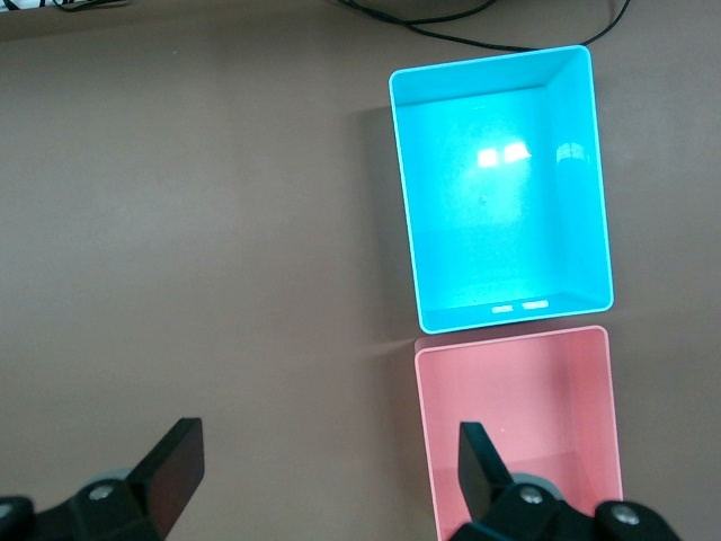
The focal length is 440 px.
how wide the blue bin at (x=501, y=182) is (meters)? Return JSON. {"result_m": 0.256}
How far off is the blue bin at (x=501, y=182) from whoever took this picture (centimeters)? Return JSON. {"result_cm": 62.6}
